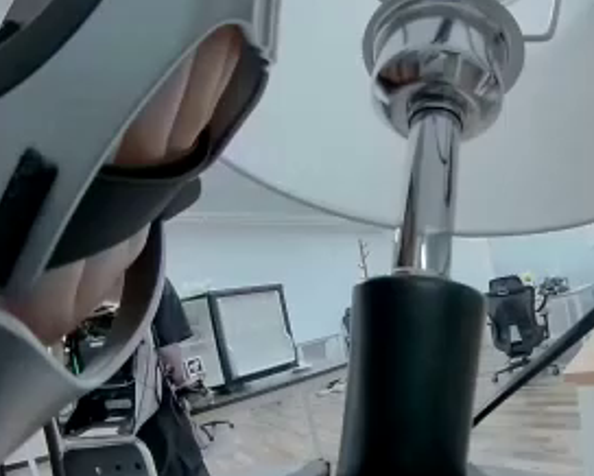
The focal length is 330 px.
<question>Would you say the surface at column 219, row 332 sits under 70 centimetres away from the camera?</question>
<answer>No</answer>
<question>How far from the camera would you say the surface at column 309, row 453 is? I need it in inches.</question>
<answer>85.4 inches</answer>
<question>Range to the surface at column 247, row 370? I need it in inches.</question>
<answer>57.2 inches</answer>
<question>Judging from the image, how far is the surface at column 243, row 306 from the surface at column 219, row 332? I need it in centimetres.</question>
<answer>17.0 centimetres</answer>
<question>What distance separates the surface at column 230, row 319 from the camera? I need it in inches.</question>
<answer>59.3 inches</answer>
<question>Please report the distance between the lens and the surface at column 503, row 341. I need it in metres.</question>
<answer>2.437 metres</answer>
